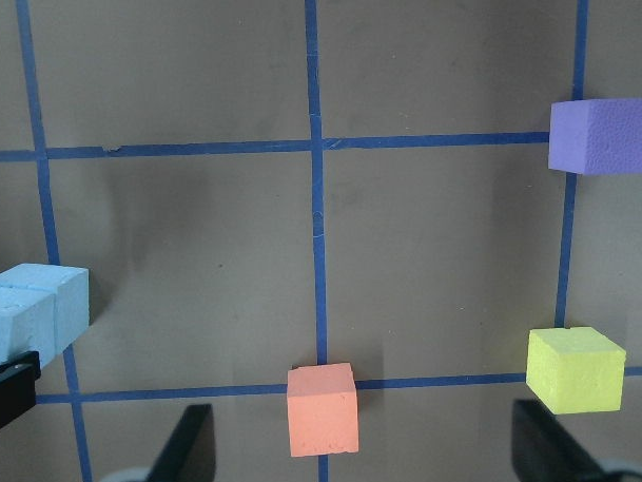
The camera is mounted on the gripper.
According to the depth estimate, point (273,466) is 51cm from the camera.
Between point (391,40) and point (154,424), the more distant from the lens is point (154,424).
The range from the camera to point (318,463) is 52cm.
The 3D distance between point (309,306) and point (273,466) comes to 18cm.
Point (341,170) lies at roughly 45cm from the camera.
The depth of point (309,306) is 48cm.
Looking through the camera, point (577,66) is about 44cm away.
